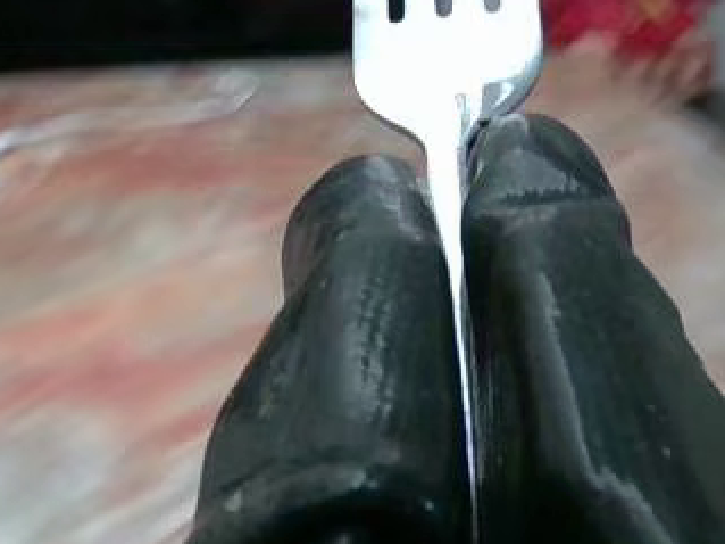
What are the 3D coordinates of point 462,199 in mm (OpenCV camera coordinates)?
(11, -8, 98)

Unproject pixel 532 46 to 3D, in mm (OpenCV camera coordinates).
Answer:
(20, -26, 107)

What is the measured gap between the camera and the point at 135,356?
38.8 cm

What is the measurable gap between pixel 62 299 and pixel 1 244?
8.0cm

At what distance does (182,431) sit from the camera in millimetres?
340

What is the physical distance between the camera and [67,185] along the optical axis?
56.5 centimetres

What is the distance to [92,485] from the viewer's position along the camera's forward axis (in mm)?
314

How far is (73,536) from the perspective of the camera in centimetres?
29.2

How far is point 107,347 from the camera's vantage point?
15.53 inches

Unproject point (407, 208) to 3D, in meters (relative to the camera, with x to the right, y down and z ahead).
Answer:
(0.004, -0.006, 0.084)

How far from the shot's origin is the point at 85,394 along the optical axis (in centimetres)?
36.3

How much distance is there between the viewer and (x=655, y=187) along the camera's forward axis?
548 millimetres

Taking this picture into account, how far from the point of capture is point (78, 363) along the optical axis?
384mm
